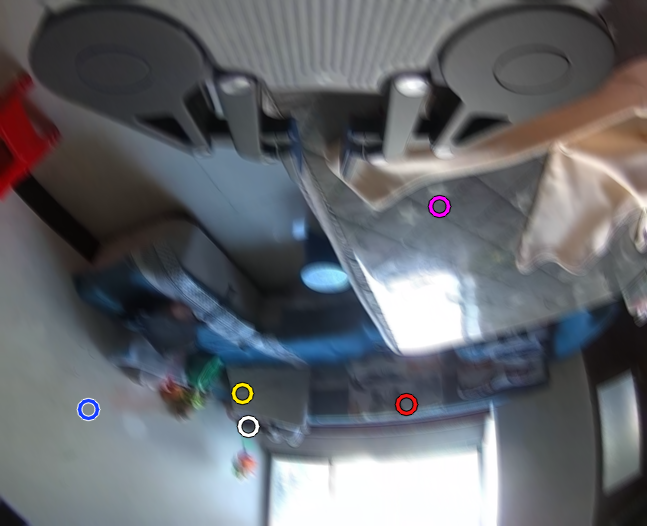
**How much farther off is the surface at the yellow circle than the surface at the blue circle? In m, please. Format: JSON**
{"answer_m": 0.86}

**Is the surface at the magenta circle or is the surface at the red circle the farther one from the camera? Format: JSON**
{"answer": "surface at the red circle"}

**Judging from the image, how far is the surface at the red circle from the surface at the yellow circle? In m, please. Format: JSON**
{"answer_m": 1.12}

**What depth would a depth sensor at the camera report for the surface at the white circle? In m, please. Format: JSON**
{"answer_m": 2.11}

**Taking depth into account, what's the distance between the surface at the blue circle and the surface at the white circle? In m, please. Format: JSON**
{"answer_m": 1.38}

